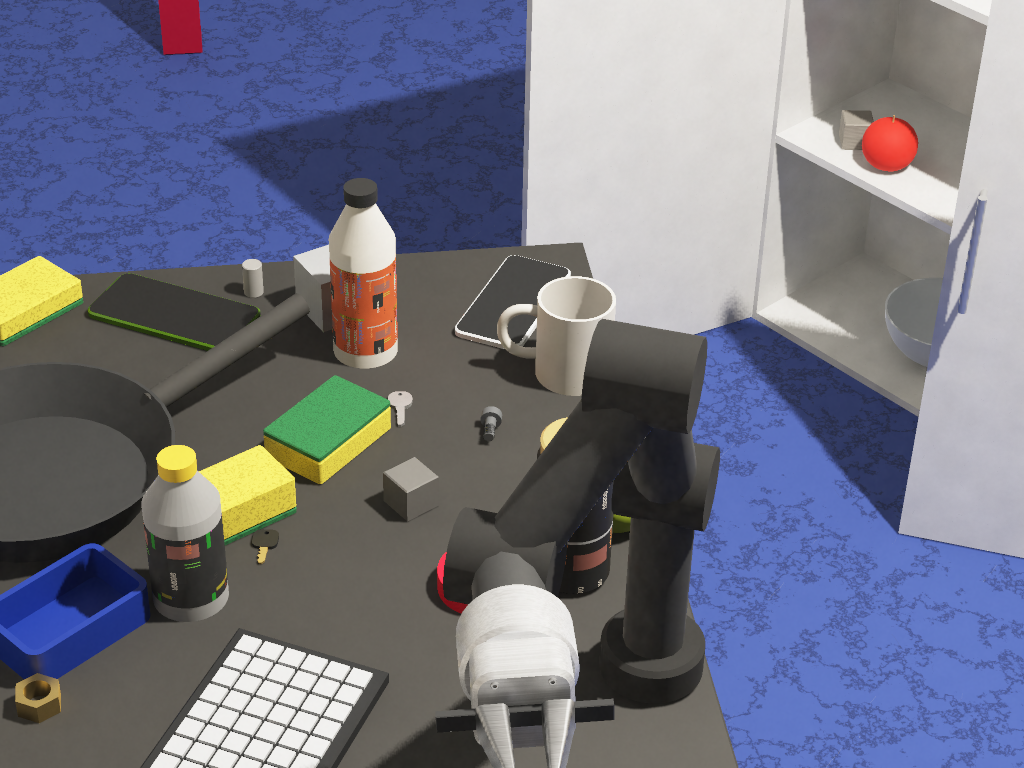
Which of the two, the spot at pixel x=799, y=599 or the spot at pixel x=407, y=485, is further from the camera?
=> the spot at pixel x=799, y=599
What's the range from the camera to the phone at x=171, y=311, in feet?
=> 7 ft
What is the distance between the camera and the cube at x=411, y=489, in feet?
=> 6 ft
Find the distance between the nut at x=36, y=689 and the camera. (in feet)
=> 5 ft
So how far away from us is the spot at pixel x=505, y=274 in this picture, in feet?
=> 7 ft
